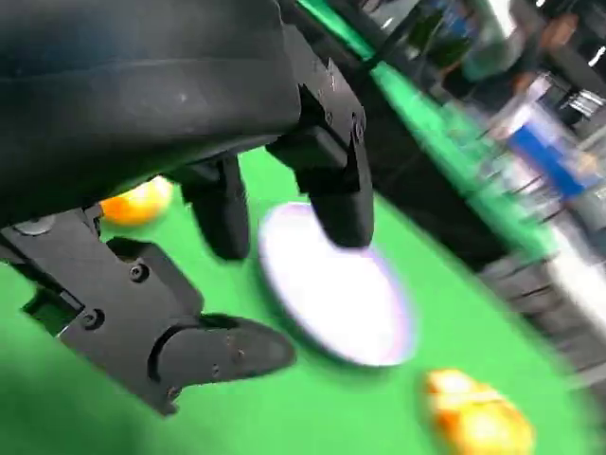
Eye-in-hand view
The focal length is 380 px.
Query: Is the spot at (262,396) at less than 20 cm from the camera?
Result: no
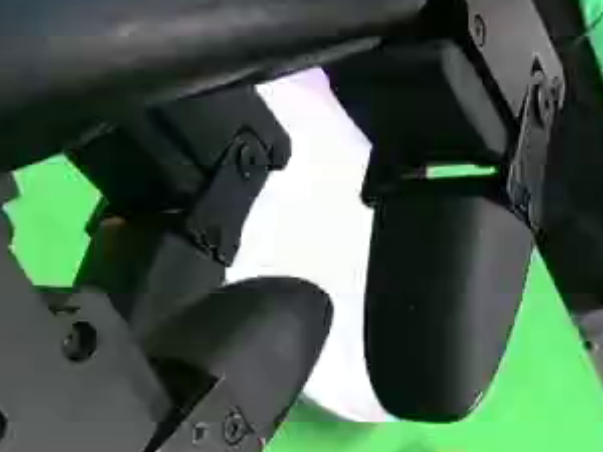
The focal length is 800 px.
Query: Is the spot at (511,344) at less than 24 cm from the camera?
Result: no
